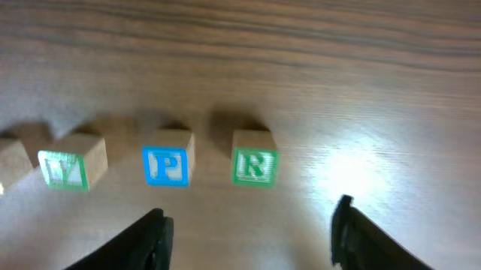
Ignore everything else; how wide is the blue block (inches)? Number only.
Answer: 1.2
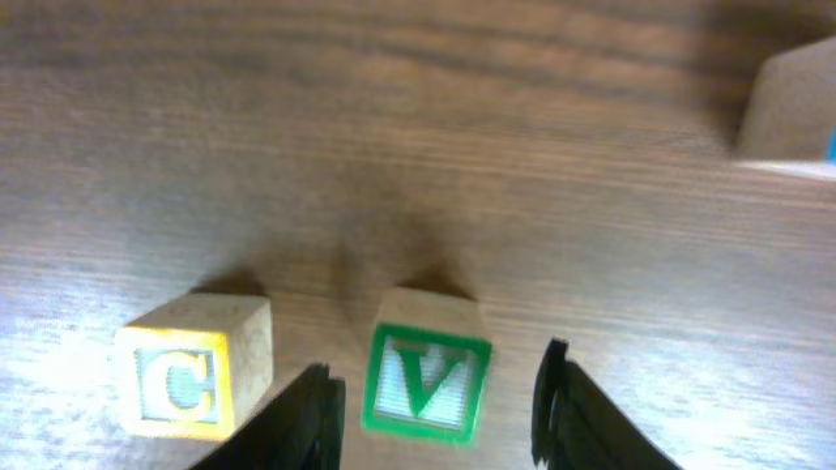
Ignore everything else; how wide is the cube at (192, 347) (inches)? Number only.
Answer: 1.6
